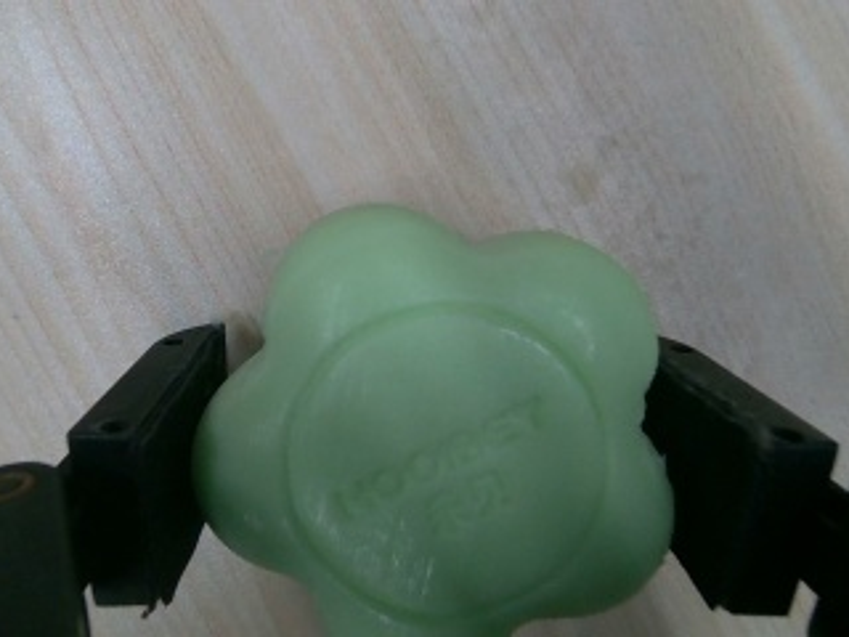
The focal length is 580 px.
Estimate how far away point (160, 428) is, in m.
0.067
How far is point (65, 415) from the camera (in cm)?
10.4
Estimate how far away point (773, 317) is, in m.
0.101
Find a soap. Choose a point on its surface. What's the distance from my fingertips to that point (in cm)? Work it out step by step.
Where the fingertips would meet: pixel (405, 362), depth: about 11.2 cm
Soap: pixel (428, 471), depth: about 6.8 cm
Forward = object depth - fingertip depth = 6.8 - 11.2 = -4.4 cm
Right of the fingertips: about -0.1 cm
Down from the fingertips: about 1.0 cm
Total distance = sqrt(forward^2 + right^2 + down^2) = sqrt((-4.4)^2 + (-0.1)^2 + 1.0^2) = 4.5 cm
